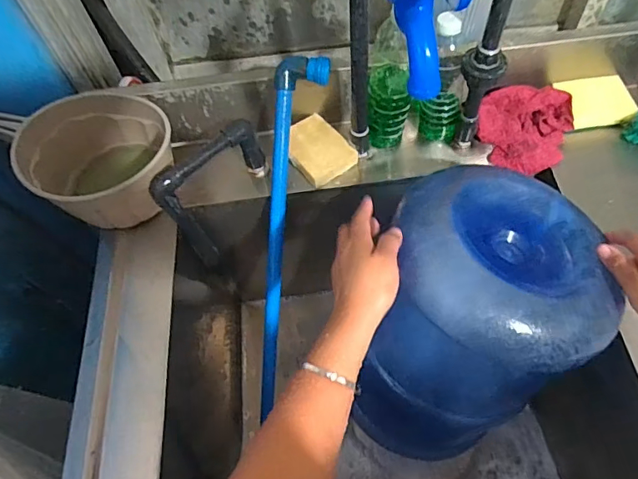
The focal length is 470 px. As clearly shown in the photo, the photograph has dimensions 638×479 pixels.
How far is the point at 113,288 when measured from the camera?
608mm

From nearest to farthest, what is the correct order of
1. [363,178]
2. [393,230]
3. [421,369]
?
1. [393,230]
2. [421,369]
3. [363,178]

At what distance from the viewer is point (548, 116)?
2.093 feet

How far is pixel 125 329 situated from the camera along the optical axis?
582 mm

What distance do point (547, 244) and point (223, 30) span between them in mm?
561

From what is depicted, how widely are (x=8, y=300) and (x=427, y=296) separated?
62.0 centimetres

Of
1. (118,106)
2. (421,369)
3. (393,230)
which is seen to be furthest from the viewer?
(118,106)

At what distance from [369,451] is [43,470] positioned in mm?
477

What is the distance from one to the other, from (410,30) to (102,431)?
1.671ft

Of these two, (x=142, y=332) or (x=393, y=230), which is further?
(x=142, y=332)

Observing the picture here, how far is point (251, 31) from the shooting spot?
73.0 cm

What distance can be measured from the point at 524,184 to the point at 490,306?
0.193 metres

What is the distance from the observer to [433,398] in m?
0.562

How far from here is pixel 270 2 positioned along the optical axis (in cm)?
68.8

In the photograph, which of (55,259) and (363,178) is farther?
(55,259)

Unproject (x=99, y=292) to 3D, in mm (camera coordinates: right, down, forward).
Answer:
(-274, 67, 604)

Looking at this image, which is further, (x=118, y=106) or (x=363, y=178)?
(x=363, y=178)

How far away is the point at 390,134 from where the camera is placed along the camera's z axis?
65.2 centimetres

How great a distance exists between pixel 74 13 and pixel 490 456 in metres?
0.932

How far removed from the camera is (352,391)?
385 mm

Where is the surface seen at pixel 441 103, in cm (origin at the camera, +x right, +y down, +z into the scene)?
(16.6, -18.4, 62.0)

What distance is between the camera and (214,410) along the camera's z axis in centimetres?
85.5

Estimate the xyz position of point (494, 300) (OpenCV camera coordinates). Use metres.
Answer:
(0.160, 0.055, 0.415)
